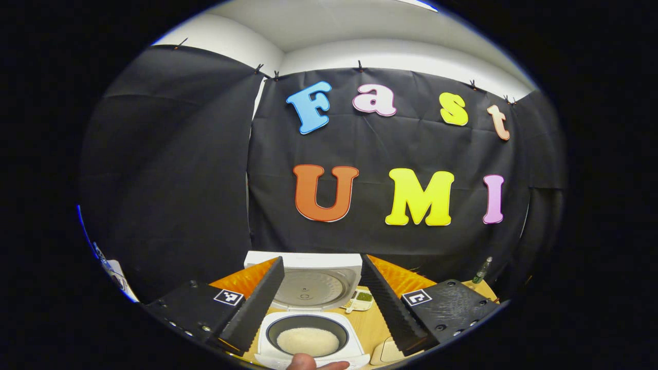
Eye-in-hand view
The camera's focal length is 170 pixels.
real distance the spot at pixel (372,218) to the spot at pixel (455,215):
41.7 cm
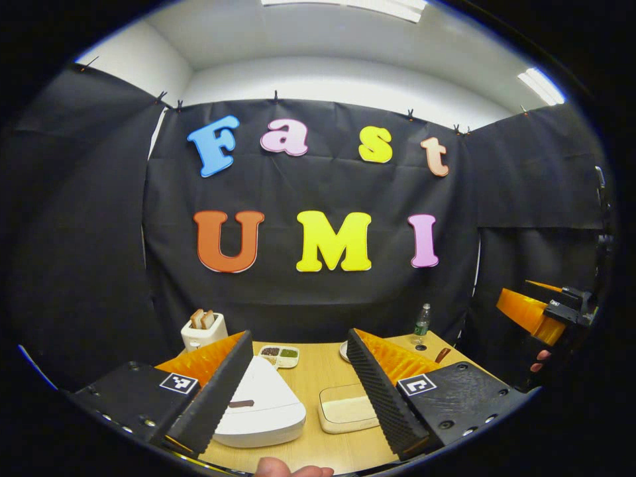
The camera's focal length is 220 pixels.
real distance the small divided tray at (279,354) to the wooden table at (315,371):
16.5 cm
